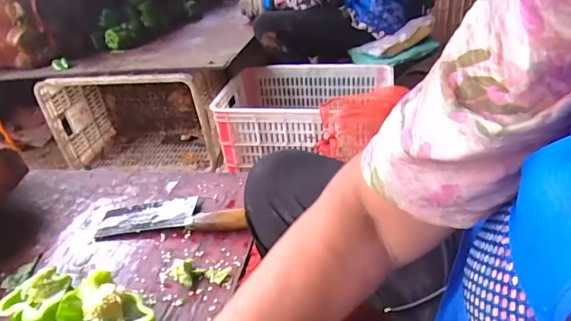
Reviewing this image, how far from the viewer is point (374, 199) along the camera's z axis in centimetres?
30.8

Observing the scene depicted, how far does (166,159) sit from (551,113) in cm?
137.9

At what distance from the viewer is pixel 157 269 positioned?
1.896 ft

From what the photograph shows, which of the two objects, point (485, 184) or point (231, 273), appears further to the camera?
point (231, 273)

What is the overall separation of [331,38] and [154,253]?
1.14 m

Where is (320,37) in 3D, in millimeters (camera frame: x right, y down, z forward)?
(129, -447, 1507)

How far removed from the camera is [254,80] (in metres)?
1.43

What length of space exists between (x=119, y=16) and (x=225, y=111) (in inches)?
27.97

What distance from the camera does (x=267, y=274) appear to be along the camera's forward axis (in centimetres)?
31.7

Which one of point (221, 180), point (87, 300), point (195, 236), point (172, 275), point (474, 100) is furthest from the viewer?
point (221, 180)

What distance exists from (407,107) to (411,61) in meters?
1.27

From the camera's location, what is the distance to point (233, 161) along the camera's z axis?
4.083 feet

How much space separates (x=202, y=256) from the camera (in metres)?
0.58

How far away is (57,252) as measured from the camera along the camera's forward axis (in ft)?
2.07

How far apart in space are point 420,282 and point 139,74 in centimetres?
106.1

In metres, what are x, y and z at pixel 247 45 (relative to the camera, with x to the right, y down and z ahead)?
(-0.132, -0.404, 1.471)

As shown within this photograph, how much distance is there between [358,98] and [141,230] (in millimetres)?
685

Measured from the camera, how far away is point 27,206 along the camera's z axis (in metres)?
0.73

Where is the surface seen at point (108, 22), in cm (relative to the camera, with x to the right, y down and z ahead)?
(-63.0, -49.2, 152.5)

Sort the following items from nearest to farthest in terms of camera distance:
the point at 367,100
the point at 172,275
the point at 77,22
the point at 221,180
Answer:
the point at 172,275, the point at 221,180, the point at 367,100, the point at 77,22

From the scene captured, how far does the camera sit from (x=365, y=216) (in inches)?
12.26

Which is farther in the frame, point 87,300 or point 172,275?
point 172,275

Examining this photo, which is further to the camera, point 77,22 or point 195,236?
point 77,22
